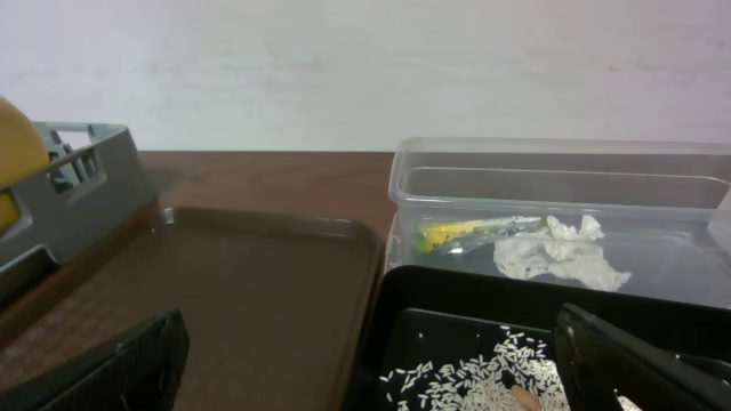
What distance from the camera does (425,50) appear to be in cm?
53.5

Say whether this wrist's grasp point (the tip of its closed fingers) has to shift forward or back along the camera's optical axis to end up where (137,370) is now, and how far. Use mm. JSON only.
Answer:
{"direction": "back", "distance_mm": 17}

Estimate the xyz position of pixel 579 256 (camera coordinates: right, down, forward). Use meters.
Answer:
(0.194, 0.047, 0.329)

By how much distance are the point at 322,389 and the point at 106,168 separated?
37.2cm

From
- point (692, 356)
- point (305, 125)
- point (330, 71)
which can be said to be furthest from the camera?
point (305, 125)

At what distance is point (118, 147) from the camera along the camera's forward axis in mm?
453

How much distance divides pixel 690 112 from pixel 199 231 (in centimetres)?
69.6

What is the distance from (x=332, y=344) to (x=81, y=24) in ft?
2.082

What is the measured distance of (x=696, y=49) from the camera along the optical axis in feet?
1.620

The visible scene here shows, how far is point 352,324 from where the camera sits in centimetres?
30.6

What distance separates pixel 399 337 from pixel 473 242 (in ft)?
0.411

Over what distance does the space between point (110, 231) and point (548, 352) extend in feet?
1.582

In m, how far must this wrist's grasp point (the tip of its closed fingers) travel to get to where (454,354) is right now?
0.212

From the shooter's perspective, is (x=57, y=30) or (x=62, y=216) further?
(x=57, y=30)

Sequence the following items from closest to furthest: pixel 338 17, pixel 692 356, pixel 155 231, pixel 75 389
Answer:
pixel 75 389, pixel 692 356, pixel 155 231, pixel 338 17

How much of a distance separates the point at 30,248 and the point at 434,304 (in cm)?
39.0

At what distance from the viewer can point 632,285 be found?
0.320 meters

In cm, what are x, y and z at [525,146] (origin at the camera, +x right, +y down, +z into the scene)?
(16.4, -5.7, 36.9)

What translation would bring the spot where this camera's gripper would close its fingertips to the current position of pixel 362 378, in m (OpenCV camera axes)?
(0.001, 0.086, 0.160)

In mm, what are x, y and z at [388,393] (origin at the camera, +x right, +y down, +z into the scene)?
(19, 131, 255)

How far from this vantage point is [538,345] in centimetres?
28.2

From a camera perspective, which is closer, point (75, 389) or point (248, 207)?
point (75, 389)

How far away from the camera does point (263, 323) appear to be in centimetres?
31.2

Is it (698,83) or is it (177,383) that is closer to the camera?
(177,383)

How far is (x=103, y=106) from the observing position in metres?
0.637

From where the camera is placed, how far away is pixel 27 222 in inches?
14.09

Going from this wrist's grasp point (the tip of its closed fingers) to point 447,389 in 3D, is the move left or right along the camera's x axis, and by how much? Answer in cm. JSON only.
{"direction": "right", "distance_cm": 5.9}
